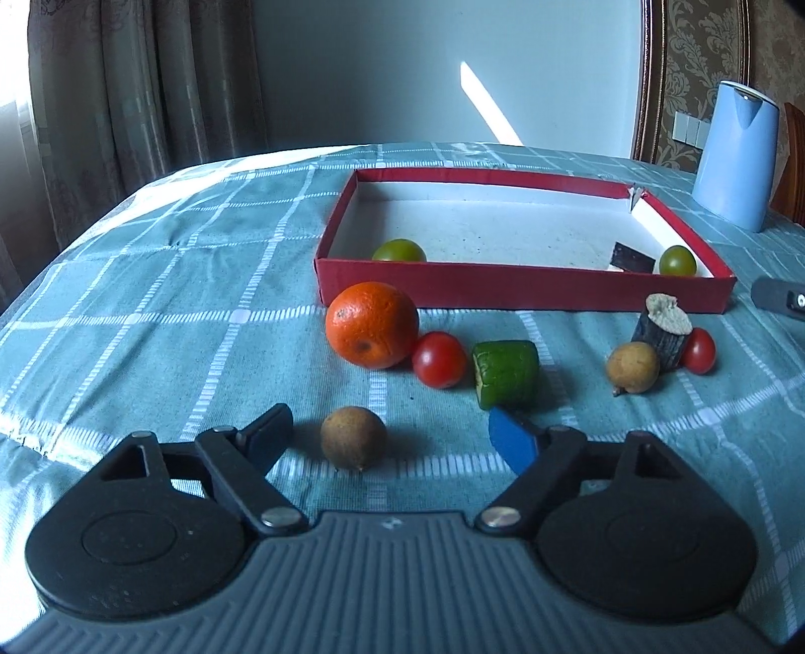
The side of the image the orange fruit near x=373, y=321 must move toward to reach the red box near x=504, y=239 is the right.
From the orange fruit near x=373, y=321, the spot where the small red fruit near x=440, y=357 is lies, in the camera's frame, 3.0 cm right, 1.6 cm down and 0.1 cm forward.
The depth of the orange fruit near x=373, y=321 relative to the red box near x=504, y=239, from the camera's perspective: closer.
